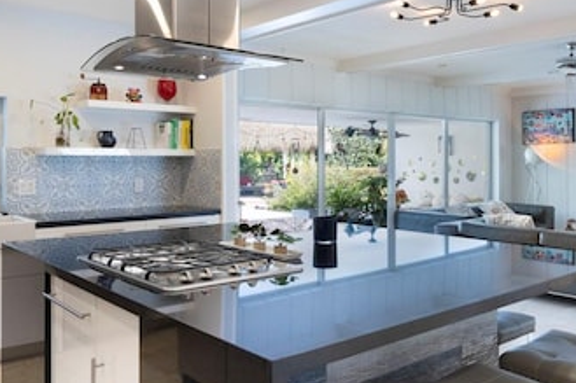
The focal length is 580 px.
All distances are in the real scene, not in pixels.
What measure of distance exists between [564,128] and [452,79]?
7.22ft

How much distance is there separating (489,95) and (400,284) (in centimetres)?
815

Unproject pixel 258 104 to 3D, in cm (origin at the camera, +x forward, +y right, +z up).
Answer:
(620, -30, 93)

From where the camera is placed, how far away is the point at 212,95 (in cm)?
503

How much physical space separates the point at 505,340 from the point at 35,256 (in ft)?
6.42

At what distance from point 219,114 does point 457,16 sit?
86.0 inches

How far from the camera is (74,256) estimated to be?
7.61 ft

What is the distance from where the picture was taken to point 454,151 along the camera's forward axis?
28.7 ft

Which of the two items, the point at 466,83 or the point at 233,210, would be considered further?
the point at 466,83

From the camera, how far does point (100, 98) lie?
4.69 m

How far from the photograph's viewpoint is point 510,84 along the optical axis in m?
9.17

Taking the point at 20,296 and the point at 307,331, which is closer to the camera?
the point at 307,331

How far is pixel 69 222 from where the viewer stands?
4.12 meters

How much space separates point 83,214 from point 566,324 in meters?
3.94

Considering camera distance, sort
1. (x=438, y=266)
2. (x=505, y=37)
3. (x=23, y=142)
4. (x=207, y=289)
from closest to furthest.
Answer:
(x=207, y=289) → (x=438, y=266) → (x=23, y=142) → (x=505, y=37)

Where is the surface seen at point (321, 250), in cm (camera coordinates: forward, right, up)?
(238, 14, -24)

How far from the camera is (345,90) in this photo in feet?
23.1

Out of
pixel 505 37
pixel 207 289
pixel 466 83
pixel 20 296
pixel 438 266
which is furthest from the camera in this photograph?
pixel 466 83

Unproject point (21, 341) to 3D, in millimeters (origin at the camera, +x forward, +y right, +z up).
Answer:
(2497, -1107, -629)

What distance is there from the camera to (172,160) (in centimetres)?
531

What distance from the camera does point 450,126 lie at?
8692 mm

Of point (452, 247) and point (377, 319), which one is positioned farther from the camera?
point (452, 247)

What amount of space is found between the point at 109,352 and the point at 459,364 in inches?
54.0
